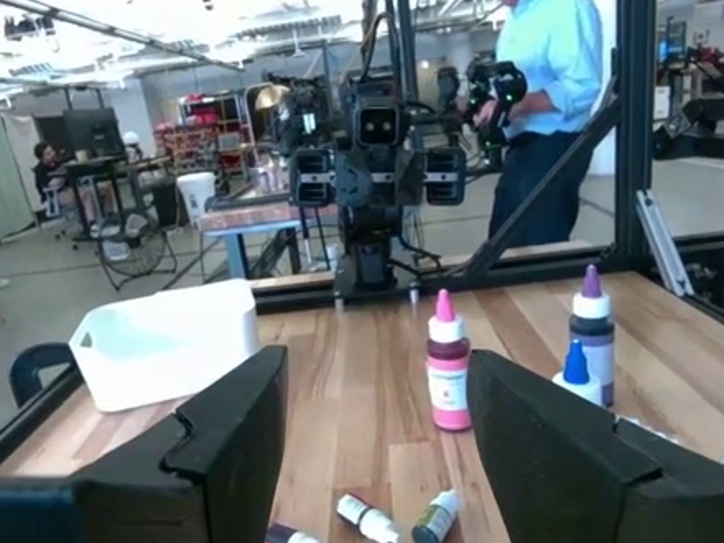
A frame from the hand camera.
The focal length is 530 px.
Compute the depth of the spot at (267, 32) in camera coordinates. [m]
4.577 m.

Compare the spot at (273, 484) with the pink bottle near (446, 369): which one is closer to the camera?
The spot at (273, 484).

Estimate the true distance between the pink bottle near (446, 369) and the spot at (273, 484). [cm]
36.0 cm.

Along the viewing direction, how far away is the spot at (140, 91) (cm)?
467.7 cm.

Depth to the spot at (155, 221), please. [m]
4.394 m.

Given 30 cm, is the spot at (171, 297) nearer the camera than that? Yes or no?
No.

